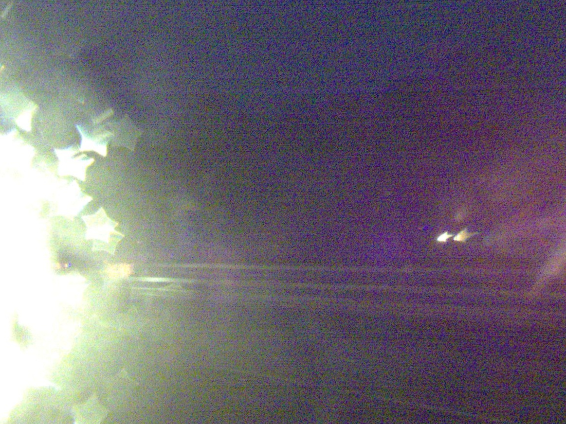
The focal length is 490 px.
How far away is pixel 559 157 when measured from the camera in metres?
32.7

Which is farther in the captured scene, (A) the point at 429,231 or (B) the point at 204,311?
(A) the point at 429,231

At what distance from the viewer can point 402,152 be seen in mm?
45345

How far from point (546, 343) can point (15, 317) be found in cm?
1301

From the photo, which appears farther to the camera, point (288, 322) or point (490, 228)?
point (490, 228)

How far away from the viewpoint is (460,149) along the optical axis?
37.6 meters

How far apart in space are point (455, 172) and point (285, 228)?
13.6 metres

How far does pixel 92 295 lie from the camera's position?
1714 cm

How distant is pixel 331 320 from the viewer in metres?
11.9

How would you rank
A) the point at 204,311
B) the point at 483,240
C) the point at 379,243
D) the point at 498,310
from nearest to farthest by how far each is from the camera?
the point at 498,310, the point at 204,311, the point at 379,243, the point at 483,240

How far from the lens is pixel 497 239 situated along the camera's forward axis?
32.0m

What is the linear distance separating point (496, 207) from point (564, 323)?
27489 millimetres

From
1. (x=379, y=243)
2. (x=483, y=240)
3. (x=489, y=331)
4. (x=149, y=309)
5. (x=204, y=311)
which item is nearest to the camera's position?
(x=489, y=331)

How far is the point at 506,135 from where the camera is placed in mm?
39199

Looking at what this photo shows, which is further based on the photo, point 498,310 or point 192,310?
point 192,310

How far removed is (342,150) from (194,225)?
1818 cm

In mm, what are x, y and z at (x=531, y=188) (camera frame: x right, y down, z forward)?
(16440, -1460, 34188)

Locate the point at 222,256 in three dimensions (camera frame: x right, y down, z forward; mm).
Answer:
(-5436, 3852, 42484)

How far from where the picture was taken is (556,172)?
33828 mm

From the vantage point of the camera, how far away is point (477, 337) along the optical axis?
378 inches

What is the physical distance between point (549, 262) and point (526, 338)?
78.8 inches

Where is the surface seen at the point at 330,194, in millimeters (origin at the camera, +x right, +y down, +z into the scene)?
(3871, -1384, 40994)

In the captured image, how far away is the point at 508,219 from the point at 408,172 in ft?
31.3
